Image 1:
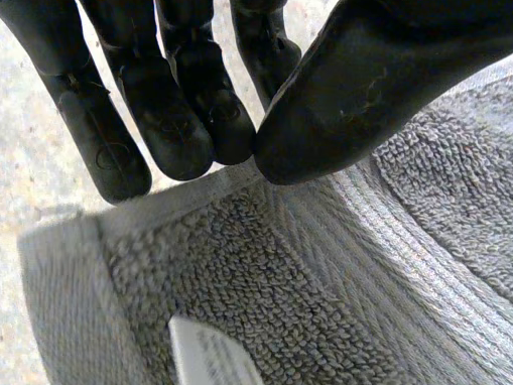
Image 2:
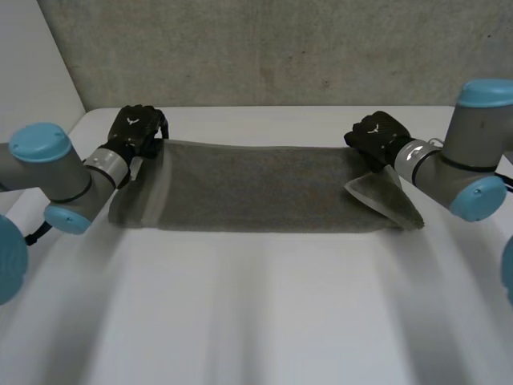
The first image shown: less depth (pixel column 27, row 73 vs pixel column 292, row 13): Pixel column 27, row 73.
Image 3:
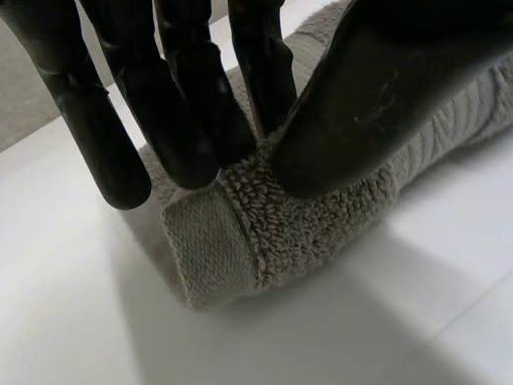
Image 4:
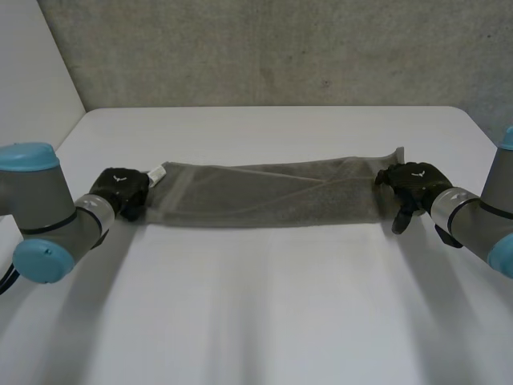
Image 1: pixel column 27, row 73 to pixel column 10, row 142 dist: 80 millimetres.
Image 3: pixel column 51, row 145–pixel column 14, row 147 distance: 113 millimetres.
